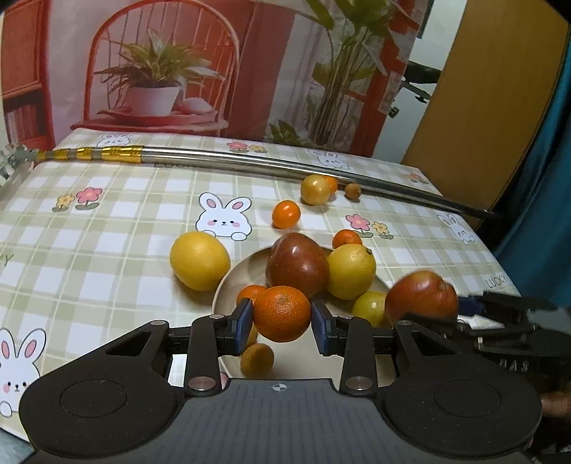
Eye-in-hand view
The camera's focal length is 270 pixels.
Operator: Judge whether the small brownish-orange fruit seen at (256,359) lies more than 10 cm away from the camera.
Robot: Yes
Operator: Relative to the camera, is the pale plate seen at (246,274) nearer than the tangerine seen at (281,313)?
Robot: No
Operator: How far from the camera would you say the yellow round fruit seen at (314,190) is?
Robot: About 37.6 cm
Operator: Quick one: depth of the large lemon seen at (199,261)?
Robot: About 22.2 cm
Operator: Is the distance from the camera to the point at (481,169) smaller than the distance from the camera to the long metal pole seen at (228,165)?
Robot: No
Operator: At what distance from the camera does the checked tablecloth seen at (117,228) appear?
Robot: About 27.6 cm
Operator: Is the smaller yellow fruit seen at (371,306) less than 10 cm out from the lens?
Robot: No
